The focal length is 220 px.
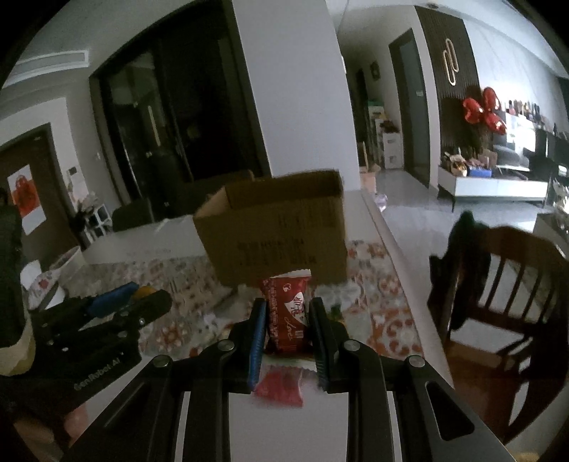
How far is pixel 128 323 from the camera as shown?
9.1 cm

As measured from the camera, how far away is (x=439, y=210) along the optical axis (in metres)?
1.840

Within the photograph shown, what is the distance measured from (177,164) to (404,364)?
6.348 feet

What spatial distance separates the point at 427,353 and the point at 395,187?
2.735 m

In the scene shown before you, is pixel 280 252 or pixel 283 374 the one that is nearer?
pixel 283 374

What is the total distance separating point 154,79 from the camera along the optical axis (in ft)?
3.747

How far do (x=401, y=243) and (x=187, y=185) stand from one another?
1.526 metres

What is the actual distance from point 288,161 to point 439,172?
5.594ft

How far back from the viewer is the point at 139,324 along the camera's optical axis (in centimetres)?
10.9

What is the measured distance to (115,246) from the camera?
29.55 inches

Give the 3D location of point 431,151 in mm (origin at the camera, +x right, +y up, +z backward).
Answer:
(1672, 1098, -1999)

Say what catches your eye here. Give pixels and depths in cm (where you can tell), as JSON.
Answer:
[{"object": "red snack packet", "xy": [287, 313], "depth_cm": 10.7}, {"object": "white bowl", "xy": [68, 263]}, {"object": "wooden chair", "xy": [498, 284]}, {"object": "box", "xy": [277, 231], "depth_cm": 30.8}]

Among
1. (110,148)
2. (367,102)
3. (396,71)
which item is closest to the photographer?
(110,148)

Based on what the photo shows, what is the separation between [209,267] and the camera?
47.1 centimetres

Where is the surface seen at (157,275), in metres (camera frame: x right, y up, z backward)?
(-0.336, -0.078, -0.487)

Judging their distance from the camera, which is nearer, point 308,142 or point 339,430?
point 339,430

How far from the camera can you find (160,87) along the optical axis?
1197 mm

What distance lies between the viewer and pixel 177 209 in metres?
1.817
